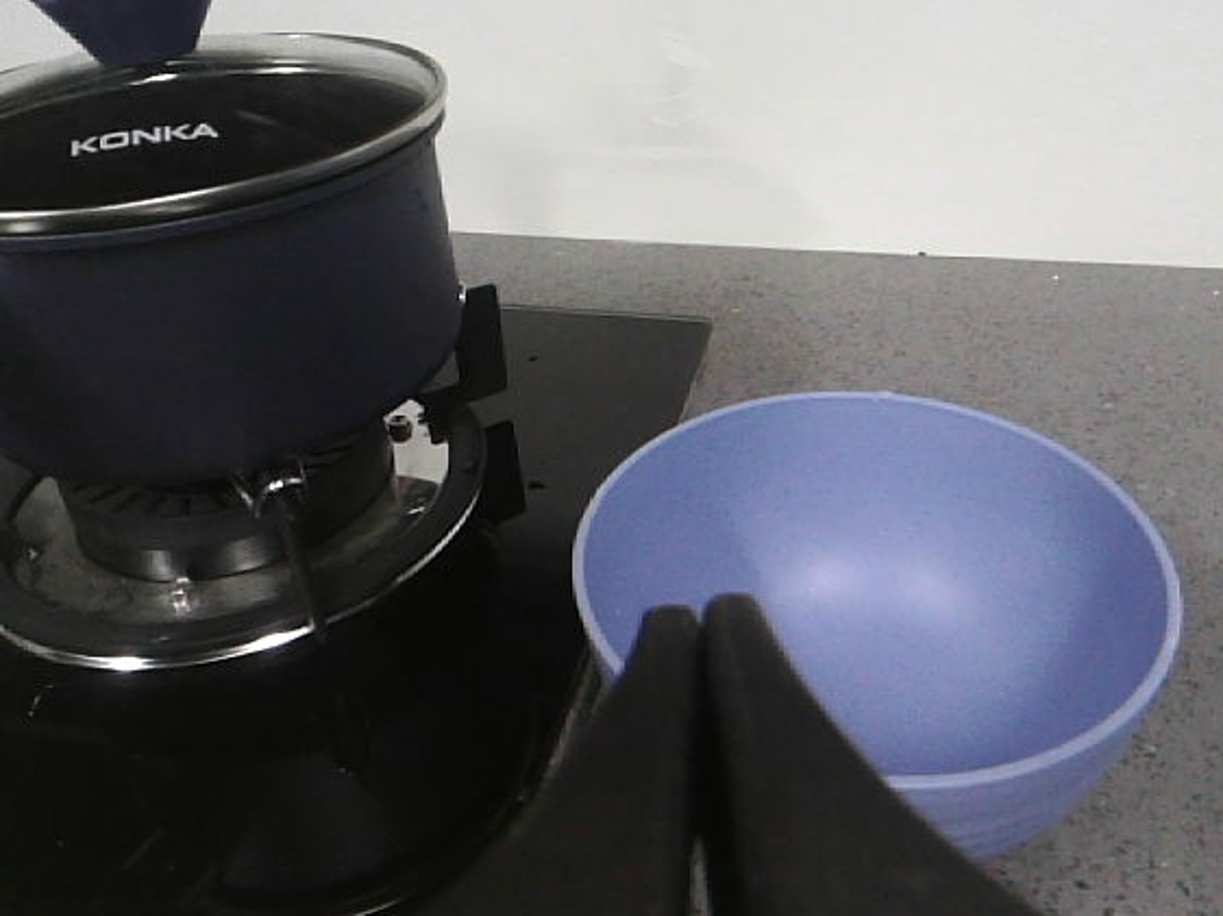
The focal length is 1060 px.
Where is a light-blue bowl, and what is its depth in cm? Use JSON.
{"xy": [969, 592], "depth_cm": 33.4}
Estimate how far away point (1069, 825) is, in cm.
28.4
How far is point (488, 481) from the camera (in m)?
0.414
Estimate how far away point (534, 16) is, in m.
0.562
